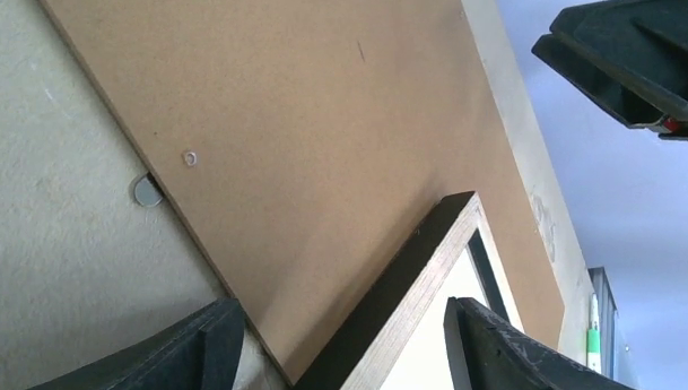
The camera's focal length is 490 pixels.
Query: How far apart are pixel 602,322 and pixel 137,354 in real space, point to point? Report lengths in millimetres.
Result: approx. 622 millimetres
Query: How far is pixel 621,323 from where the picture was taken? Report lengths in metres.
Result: approx. 0.676 metres
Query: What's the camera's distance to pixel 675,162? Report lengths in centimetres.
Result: approx. 50.7 centimetres
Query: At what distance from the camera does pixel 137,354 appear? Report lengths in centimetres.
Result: approx. 9.6 centimetres
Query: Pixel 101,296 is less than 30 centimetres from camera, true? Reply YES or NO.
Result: YES
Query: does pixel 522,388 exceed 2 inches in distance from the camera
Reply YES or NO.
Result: YES
